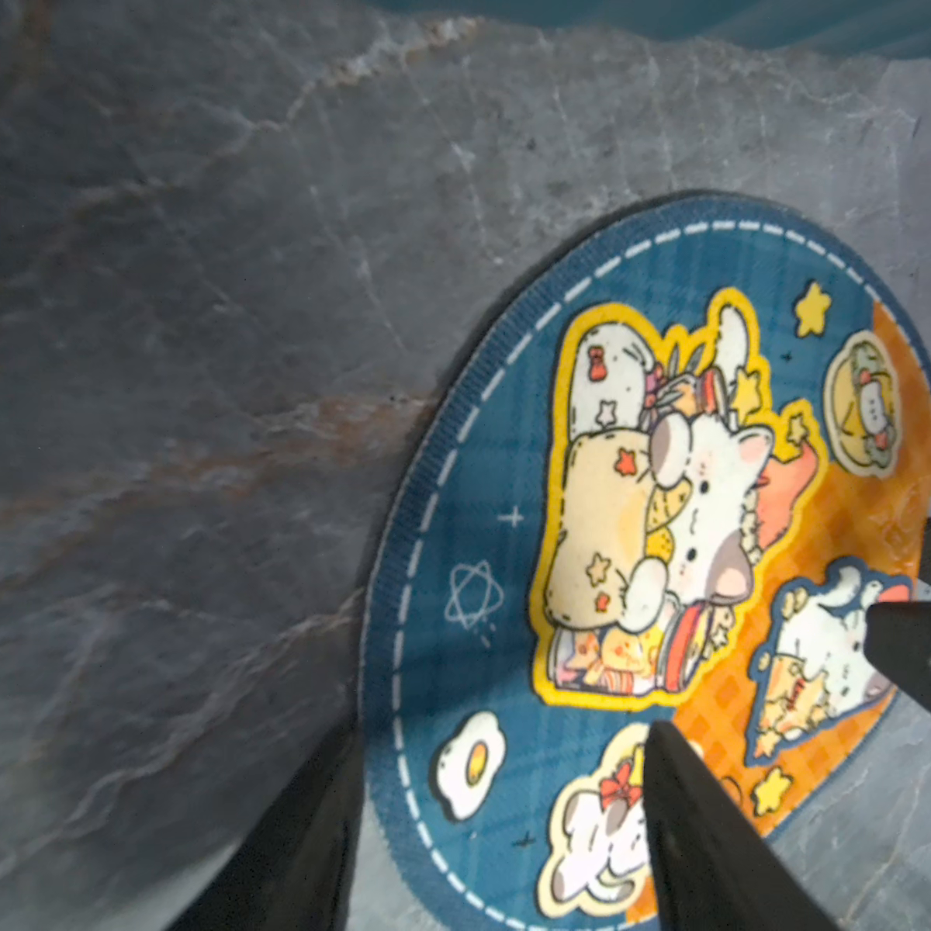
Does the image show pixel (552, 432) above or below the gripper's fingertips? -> Above.
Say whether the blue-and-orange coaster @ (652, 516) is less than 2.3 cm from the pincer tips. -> No.
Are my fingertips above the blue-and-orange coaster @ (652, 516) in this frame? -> No.
